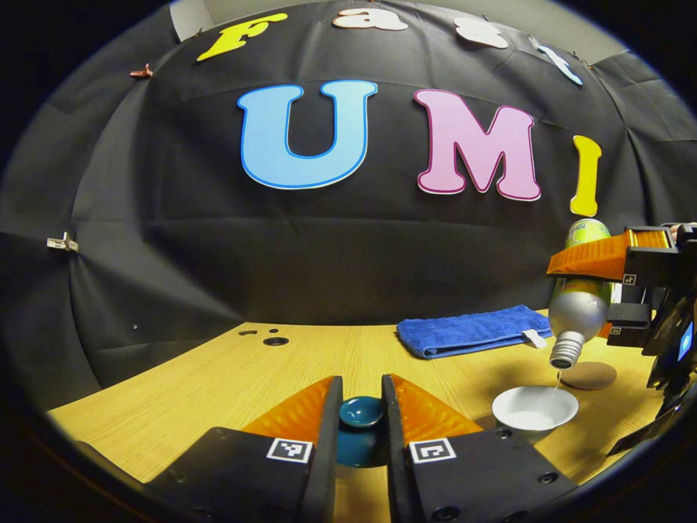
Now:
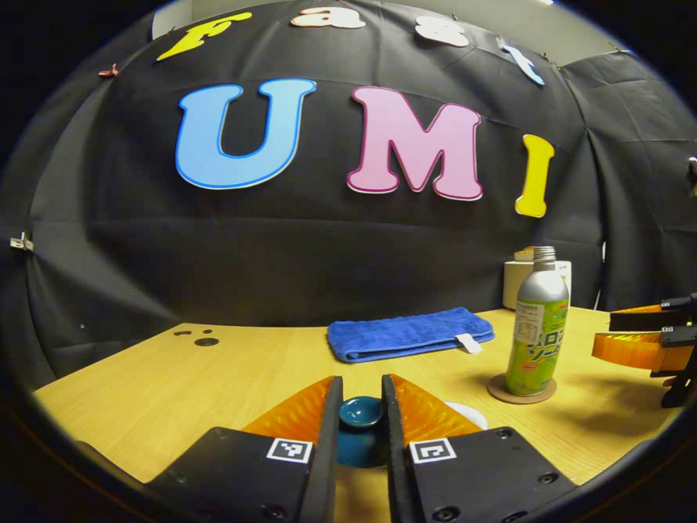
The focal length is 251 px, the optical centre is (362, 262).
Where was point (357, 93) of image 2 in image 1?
[419, 95]
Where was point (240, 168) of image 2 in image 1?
[311, 168]
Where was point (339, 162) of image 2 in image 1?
[407, 163]
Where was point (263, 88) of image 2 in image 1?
[325, 89]
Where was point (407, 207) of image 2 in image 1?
[473, 207]
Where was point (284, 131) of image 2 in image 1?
[353, 132]
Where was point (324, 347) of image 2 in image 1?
[397, 344]
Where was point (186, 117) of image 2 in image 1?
[247, 117]
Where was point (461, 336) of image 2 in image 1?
[527, 332]
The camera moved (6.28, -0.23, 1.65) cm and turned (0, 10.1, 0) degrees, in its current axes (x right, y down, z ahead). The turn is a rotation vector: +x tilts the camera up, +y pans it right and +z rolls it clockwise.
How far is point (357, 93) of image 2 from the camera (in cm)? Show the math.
Same point in image 1: (419, 95)
Lens distortion: too large to triangulate
Depth ≈ 47.8 cm
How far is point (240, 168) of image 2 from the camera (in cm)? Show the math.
Same point in image 1: (311, 168)
Lens distortion: too large to triangulate
Depth ≈ 46.3 cm
